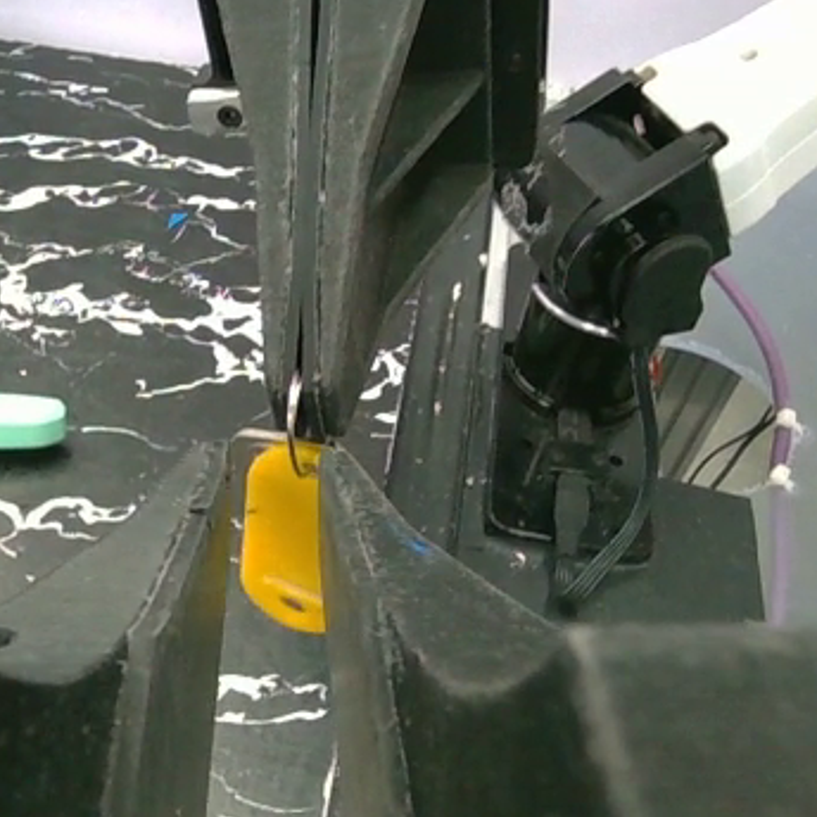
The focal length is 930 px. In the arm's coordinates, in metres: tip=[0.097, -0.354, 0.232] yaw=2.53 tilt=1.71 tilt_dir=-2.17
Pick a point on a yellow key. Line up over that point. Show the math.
Yellow key: at (283, 542)
Where the gripper would land: (267, 533)
Gap right in the image ≈ 0.003 m
Gap up in the image ≈ 0.002 m
Image right, in the arm's axes = (cos(yaw), sin(yaw)) = (cos(2.53), sin(2.53)) = (-0.819, 0.574)
Image up, in the arm's axes = (-sin(yaw), cos(yaw)) = (-0.574, -0.819)
Move = gap right × image right + gap up × image up = 0.003 × (-0.819, 0.574) + 0.002 × (-0.574, -0.819) = (-0.004, 0.000) m
Goal = tip + move = (0.097, -0.354) + (-0.004, 0.000) = (0.093, -0.354) m
Distance to move = √((-0.004)² + 0.000²) = 0.004 m
Lined up before moving (within 0.02 m)? 0.004 < 0.02, so yes
